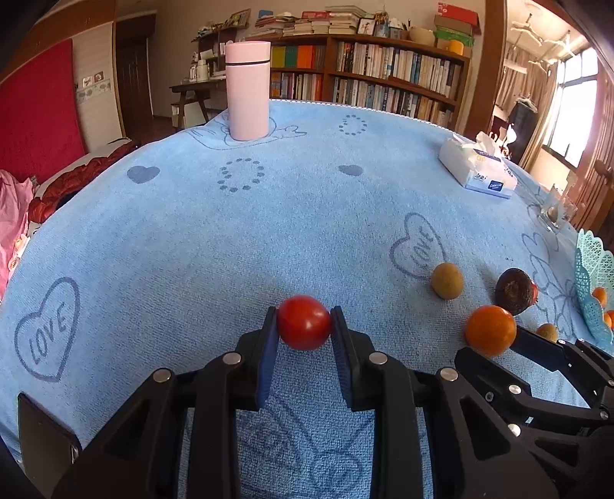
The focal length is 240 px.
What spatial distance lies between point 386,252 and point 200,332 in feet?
0.485

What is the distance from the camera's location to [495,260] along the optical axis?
0.187m

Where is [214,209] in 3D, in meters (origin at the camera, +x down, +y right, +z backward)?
(-0.037, -0.077, -0.189)

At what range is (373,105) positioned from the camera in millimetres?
1163

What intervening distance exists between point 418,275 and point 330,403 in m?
0.116

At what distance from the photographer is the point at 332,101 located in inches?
51.45

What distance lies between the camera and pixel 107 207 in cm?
14.3

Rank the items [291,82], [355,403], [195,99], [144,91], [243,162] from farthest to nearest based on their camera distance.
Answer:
[144,91]
[195,99]
[291,82]
[243,162]
[355,403]

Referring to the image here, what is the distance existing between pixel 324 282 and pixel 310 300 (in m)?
0.047

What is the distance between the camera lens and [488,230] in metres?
0.214

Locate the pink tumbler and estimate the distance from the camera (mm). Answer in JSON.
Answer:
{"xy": [247, 90], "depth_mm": 268}

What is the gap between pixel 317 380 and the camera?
0.115 m

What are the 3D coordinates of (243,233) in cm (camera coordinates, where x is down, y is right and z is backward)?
(-1.5, -4.7, -18.0)

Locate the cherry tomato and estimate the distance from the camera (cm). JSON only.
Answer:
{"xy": [304, 323], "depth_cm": 10.4}

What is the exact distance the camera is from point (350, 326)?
0.139m

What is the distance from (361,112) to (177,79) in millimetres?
3458

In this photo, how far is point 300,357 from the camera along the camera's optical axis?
124 millimetres

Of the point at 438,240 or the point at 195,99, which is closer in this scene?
the point at 438,240

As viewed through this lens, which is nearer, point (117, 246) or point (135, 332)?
point (135, 332)
